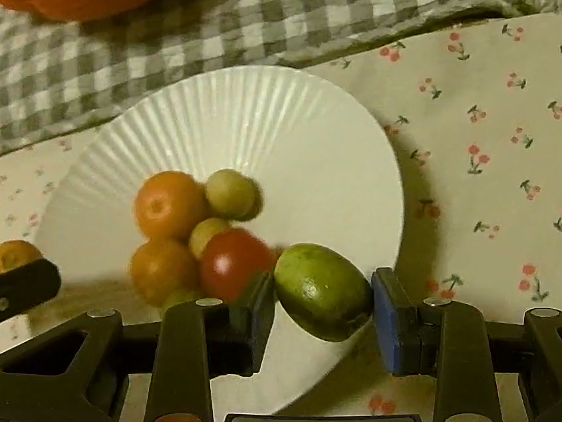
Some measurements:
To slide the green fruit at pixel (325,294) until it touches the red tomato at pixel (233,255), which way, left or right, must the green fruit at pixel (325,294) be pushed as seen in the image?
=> left
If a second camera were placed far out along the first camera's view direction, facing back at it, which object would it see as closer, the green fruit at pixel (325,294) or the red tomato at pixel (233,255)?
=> the red tomato
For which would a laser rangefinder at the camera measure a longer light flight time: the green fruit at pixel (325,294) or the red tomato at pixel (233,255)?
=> the red tomato
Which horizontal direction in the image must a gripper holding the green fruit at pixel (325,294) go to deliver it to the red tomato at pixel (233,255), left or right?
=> left
